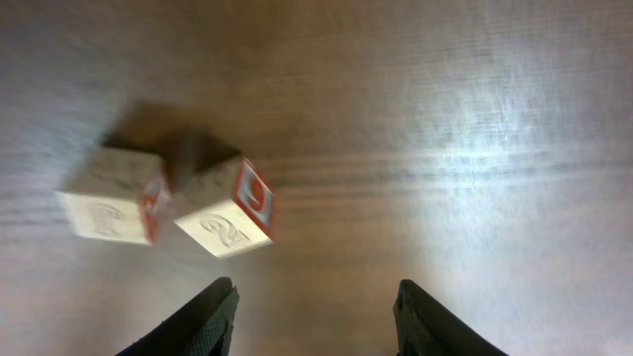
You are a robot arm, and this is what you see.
(1) Lateral shift needed to align the end effector with the cube at pixel column 115, row 196 in millimeters? A rough figure will do.
Solution: About 84 mm left, I think.
(2) Forward distance along the gripper's axis, fingertips to the cube at pixel column 115, row 196 in millimeters? A rough figure will do.
Solution: 47 mm or so.
(3) Looking at the wrist camera feed, what's the up/down separation between the cube at pixel column 115, row 196 and the gripper's pointing line in millimeters? A rough figure will do.
Solution: Target offset 7 mm up.
